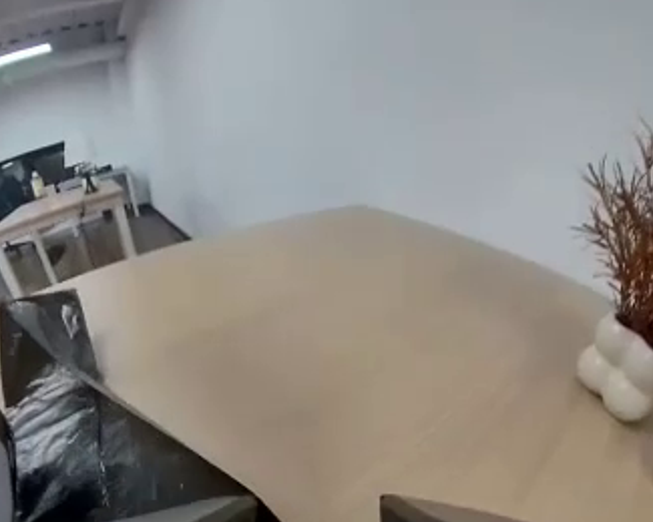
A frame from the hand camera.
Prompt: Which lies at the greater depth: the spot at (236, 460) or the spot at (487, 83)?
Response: The spot at (487, 83).

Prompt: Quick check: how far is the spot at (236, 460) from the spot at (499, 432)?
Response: 21.7 centimeters.

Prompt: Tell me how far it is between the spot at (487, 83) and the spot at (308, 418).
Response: 72.0 centimeters.

